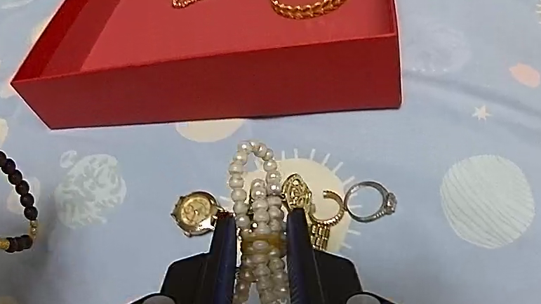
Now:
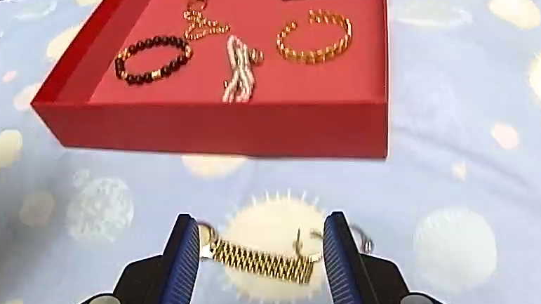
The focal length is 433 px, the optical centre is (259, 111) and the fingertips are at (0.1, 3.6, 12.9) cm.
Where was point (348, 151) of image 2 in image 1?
[358, 102]
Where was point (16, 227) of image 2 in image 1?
[3, 218]
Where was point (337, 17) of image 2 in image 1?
out of view
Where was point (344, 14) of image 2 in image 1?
out of view
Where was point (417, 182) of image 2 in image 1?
[438, 129]
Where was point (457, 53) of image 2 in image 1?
out of view
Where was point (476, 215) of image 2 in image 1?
[506, 161]
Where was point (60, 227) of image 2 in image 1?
[49, 213]
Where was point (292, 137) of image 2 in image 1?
[295, 89]
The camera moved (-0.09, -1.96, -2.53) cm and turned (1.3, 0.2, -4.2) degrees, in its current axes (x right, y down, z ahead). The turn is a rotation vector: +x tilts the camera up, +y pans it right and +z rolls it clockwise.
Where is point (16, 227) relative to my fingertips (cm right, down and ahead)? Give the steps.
In image 1: (3, 218)
Lens distortion: too large to triangulate
Depth by eye ~ 26.7 cm
Right of the camera ~ -17.4 cm
Down from the camera ~ 8.3 cm
From the fingertips = (right, down, depth) - fingertips = (-17.4, 8.3, 26.7) - (0.1, 3.6, 12.9) = (-17.5, 4.7, 13.8) cm
Between the fingers? no
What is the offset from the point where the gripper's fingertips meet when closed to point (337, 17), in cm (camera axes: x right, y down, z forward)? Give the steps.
In image 1: out of view, so can't triangulate
Depth by eye ~ 33.6 cm
Right of the camera ~ 6.2 cm
Down from the camera ~ -7.5 cm
From the fingertips = (right, down, depth) - fingertips = (6.2, -7.5, 33.6) - (0.1, 3.6, 12.9) = (6.1, -11.1, 20.7) cm
Between the fingers? no
